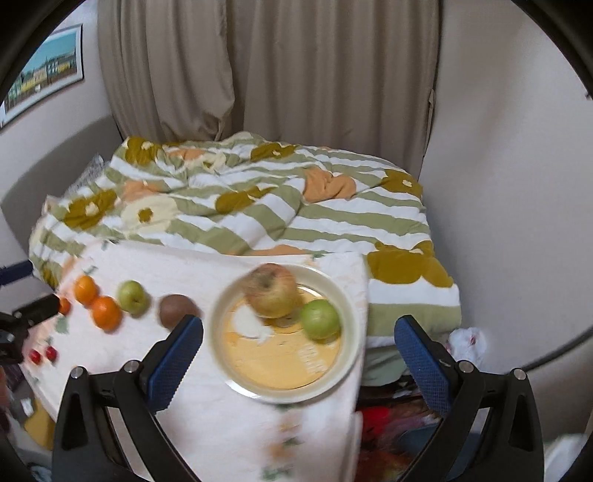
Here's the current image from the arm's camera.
Imagine showing someone this image flipped left-to-right; which object would they see farther right, the small orange near (106, 312) or the green fruit near (320, 318)?
The small orange
Sweeping your eyes right to left across the picture, which one do you see second, the green fruit near (320, 318) or the green apple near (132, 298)?
The green apple
